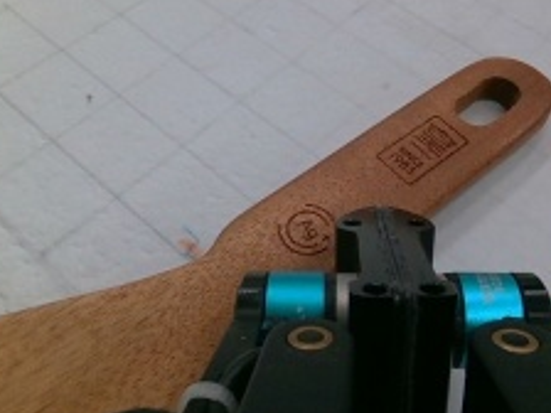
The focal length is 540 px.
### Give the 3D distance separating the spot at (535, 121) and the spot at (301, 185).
6.6 cm

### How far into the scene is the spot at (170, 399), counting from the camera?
8.6 cm

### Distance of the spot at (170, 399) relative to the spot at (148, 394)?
0.4 cm

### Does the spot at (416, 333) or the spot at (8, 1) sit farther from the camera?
the spot at (8, 1)

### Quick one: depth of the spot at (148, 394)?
8.6 cm

